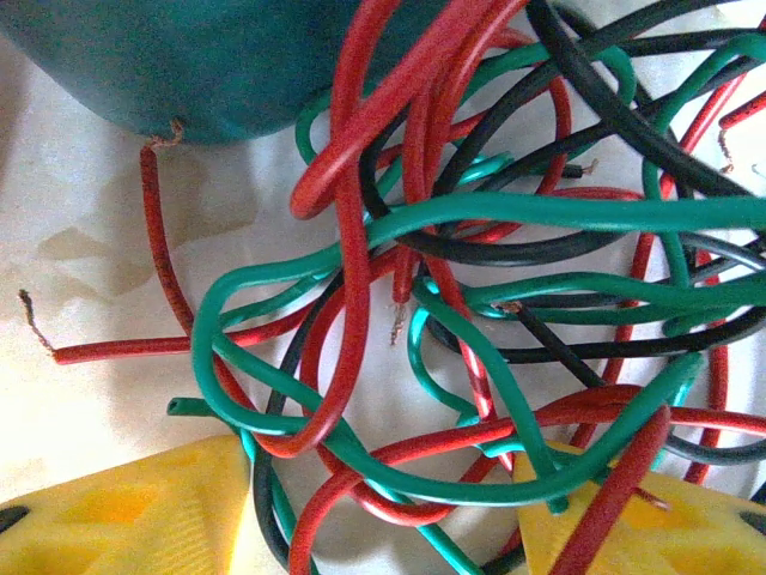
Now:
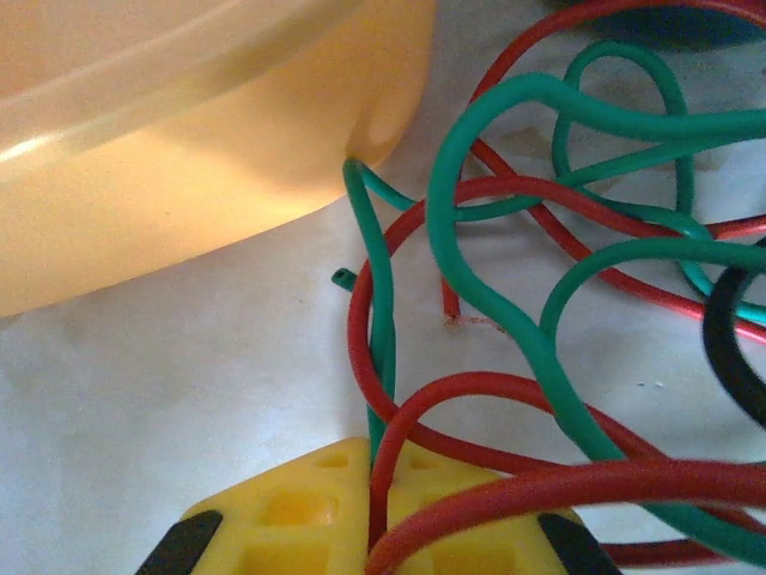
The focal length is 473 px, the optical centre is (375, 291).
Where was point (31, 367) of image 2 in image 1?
out of view
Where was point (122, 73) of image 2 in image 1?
out of view
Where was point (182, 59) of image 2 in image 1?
out of view
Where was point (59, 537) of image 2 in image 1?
out of view
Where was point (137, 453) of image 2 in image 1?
out of view
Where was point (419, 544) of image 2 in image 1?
on the gripper
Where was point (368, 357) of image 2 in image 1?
moved
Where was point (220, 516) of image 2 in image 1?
on the gripper
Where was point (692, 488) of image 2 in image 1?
on the gripper
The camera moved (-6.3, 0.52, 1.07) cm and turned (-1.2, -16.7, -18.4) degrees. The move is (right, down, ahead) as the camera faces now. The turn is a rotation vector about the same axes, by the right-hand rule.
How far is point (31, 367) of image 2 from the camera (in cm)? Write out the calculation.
In image 1: out of view, so can't triangulate
Estimated depth ≈ 11.0 cm
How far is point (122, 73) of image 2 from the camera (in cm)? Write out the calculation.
In image 1: out of view, so can't triangulate
Estimated depth ≈ 4.3 cm
